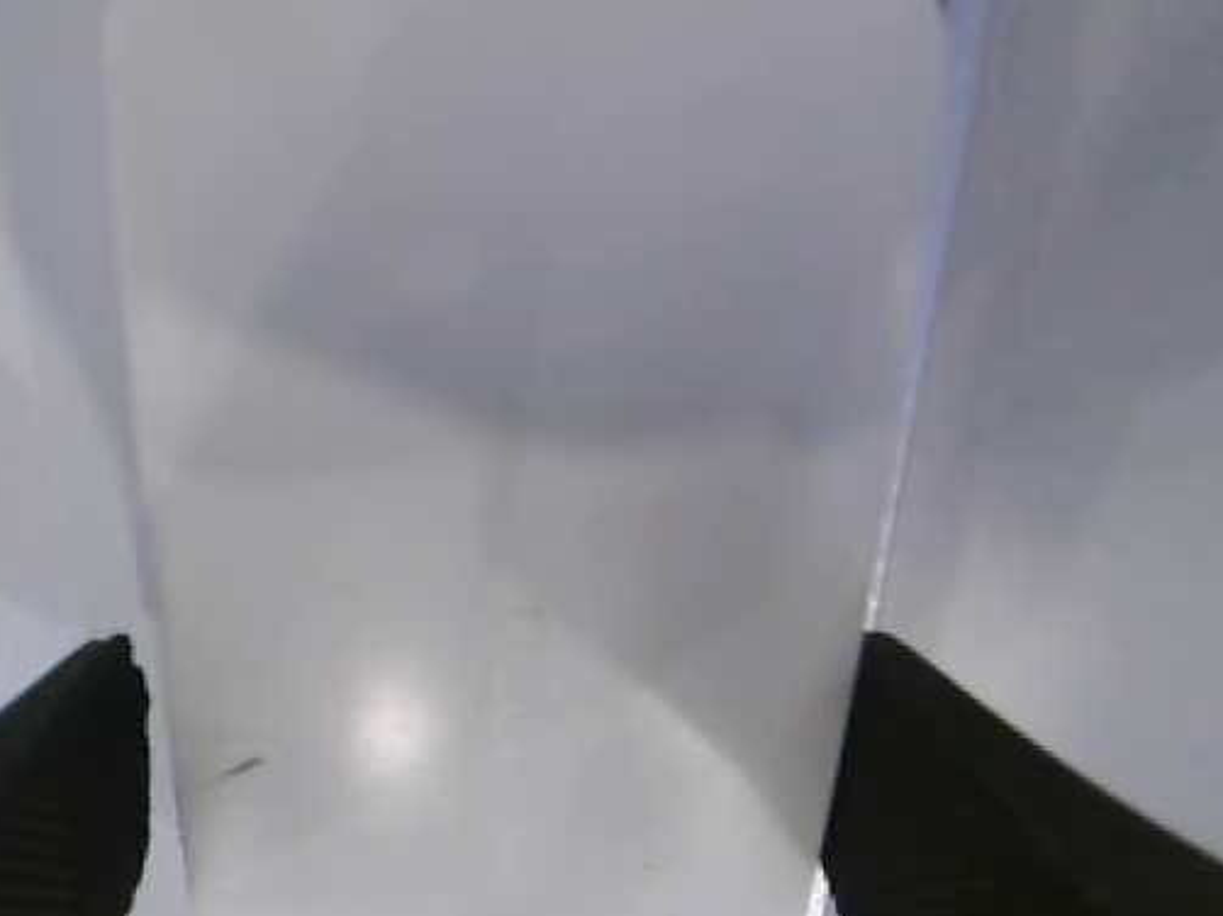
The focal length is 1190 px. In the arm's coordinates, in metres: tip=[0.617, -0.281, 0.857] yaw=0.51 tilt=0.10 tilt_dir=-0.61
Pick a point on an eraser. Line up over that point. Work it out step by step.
Eraser: pixel (512, 532)
Going straight down, the gripper lands at: (481, 710)
Error right in the picture ≈ 0.003 m
Error up in the picture ≈ 0.026 m
Picture right, in the arm's axes = (cos(yaw), sin(yaw)) = (cos(0.51), sin(0.51)) = (0.873, 0.488)
Picture up, in the arm's axes = (-sin(yaw), cos(yaw)) = (-0.488, 0.873)
Move = error right × picture right + error up × picture up = 0.003 × (0.873, 0.488) + 0.026 × (-0.488, 0.873) = (-0.010, 0.024) m
Goal = tip + move = (0.617, -0.281) + (-0.010, 0.024) = (0.607, -0.257) m
Length of the move = √((-0.010)² + 0.024²) = 0.026 m
Lined up to begin with (within 0.02 m)? 0.026 ≥ 0.02, so no
